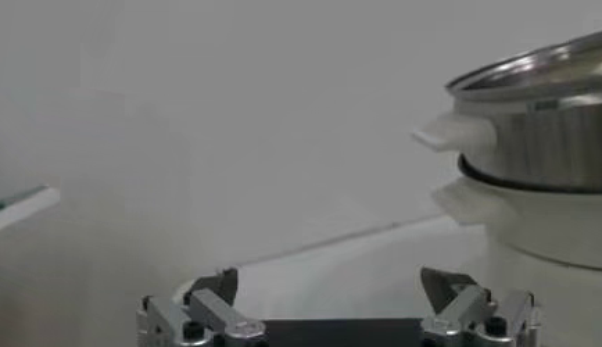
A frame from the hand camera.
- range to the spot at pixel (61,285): 81.1 centimetres
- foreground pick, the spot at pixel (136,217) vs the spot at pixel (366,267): the spot at pixel (366,267)
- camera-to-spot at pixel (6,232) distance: 79.6 centimetres
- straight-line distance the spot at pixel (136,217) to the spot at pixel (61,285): 20.0 centimetres
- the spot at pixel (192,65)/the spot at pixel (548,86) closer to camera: the spot at pixel (548,86)
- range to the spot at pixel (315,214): 73.7 centimetres
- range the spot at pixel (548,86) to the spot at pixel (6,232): 85.9 centimetres
